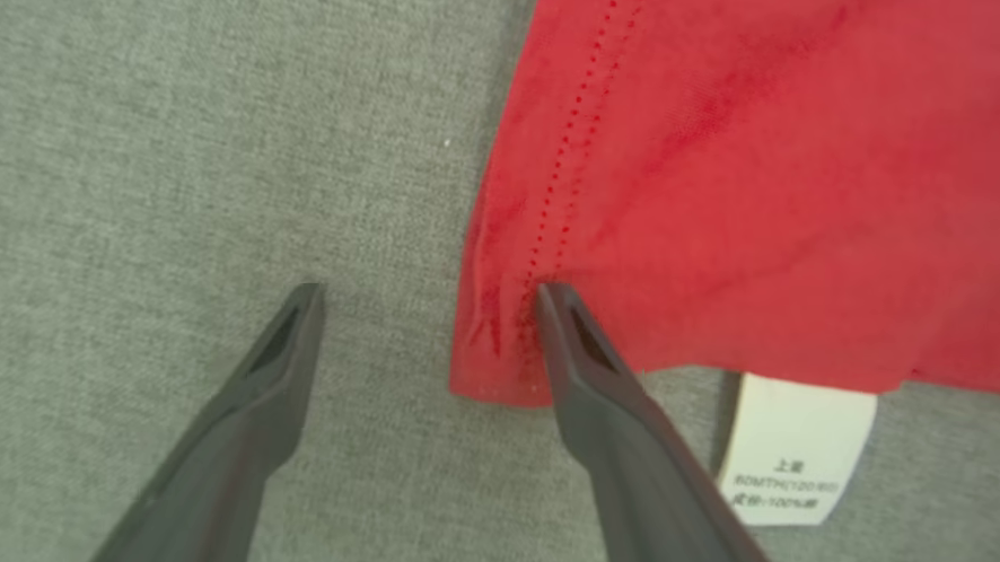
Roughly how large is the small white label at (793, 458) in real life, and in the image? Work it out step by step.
Actual size ≈ 2.8 cm
Edge pixels: (778, 525), (811, 387)
Apparent size = √((811 − 778)² + (525 − 387)²) = 142 px
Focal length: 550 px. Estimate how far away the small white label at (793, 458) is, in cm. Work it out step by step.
Depth = focal length × actual size / apparent size = 550 × 2.8 / 142 = 10.8 cm
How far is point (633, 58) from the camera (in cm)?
10.0
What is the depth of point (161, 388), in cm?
9.7
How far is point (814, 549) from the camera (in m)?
0.104
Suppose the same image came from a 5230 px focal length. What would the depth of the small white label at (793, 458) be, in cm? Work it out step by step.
Depth = focal length × actual size / apparent size = 5230 × 2.8 / 142 = 103.1 cm
